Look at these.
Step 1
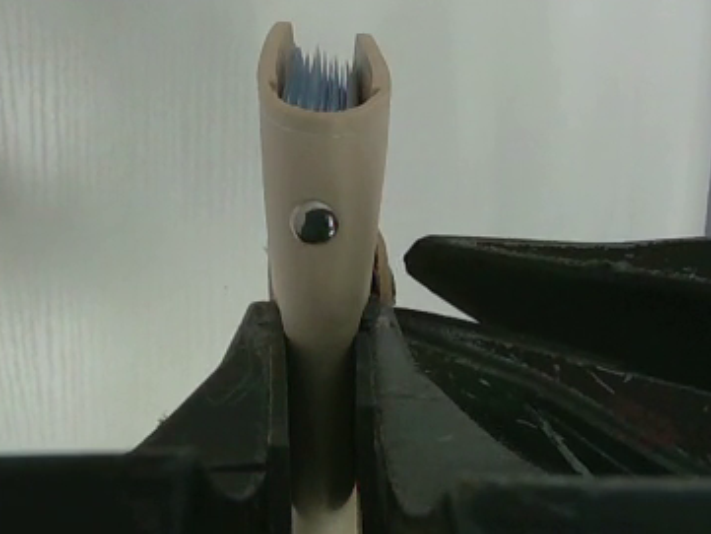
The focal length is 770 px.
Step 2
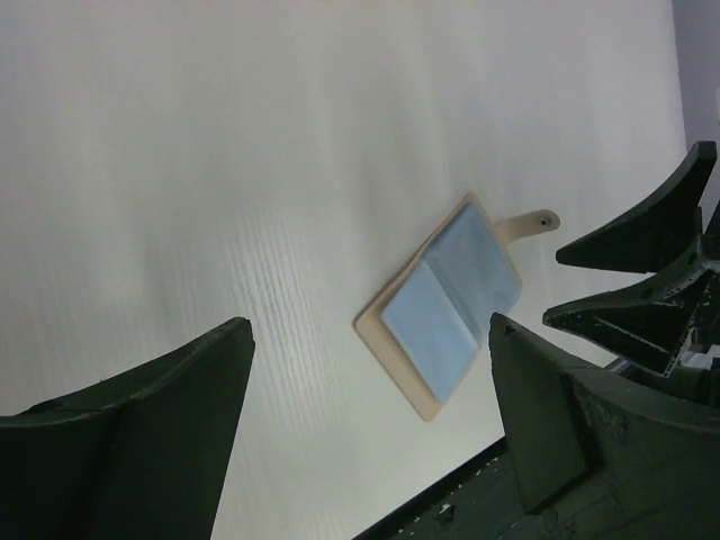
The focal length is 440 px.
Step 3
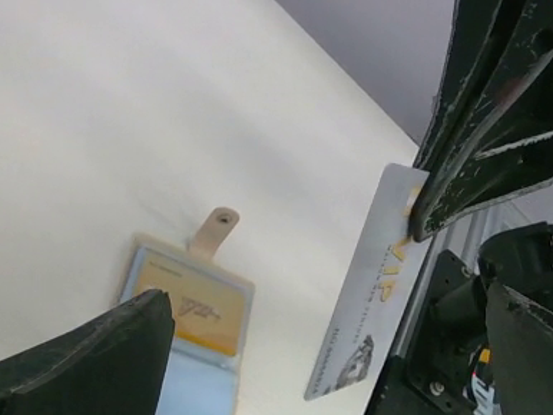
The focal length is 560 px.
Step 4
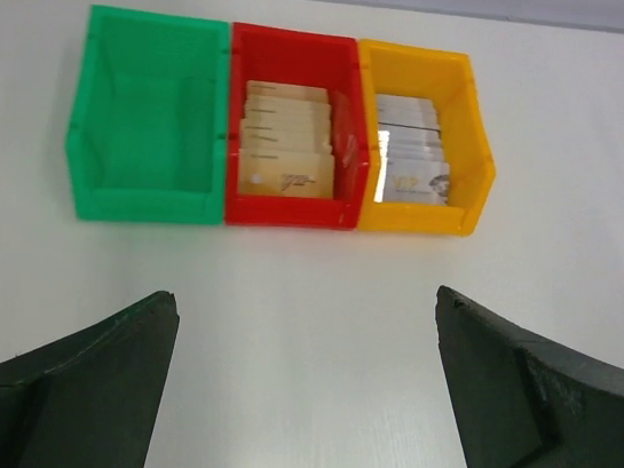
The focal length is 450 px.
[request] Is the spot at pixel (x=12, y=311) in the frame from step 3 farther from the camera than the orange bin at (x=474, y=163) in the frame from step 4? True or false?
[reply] False
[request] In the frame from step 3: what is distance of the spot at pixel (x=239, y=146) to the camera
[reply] Approximately 54.5 centimetres
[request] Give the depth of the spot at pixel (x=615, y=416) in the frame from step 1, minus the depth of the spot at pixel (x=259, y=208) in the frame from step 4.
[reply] -26.9 centimetres
